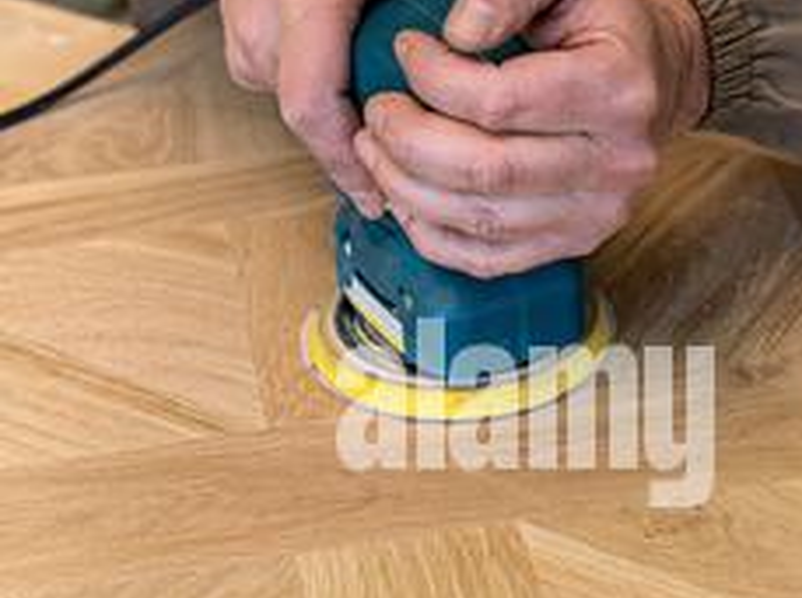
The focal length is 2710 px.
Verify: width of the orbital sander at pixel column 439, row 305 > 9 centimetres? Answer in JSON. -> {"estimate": true}
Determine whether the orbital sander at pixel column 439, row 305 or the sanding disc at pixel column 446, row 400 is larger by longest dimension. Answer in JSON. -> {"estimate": "orbital sander"}
